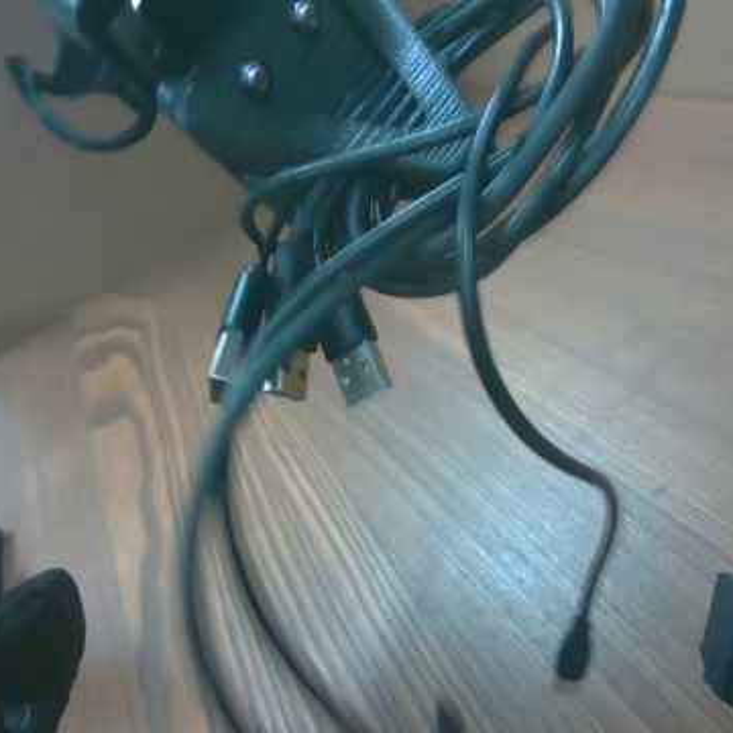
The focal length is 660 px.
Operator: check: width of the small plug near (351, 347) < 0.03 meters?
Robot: yes
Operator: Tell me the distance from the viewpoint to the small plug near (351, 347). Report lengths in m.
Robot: 0.153
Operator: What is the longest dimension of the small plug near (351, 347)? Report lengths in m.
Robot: 0.022
